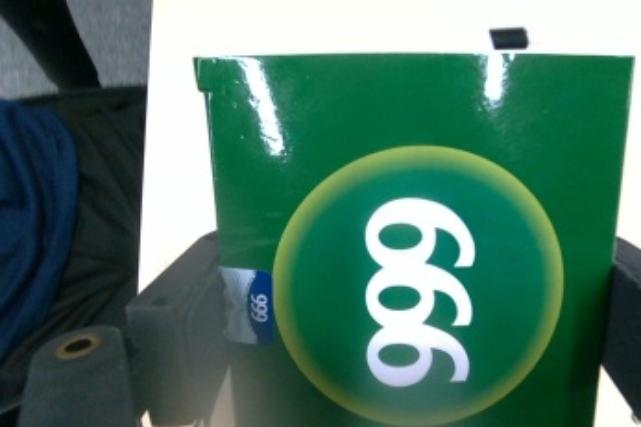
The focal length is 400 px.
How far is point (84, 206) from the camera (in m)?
0.399
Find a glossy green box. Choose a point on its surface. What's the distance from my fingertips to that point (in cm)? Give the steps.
Where the fingertips would meet: at (400, 244), depth: about 11.2 cm
Glossy green box: at (420, 169), depth: about 7.1 cm
Forward = object depth - fingertip depth = 7.1 - 11.2 = -4.1 cm
Right of the fingertips: about 0.0 cm
Down from the fingertips: about -1.6 cm
Distance = sqrt(forward^2 + right^2 + down^2) = sqrt((-4.1)^2 + 0.0^2 + (-1.6)^2) = 4.4 cm
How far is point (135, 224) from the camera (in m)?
0.414
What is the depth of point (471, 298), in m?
0.075
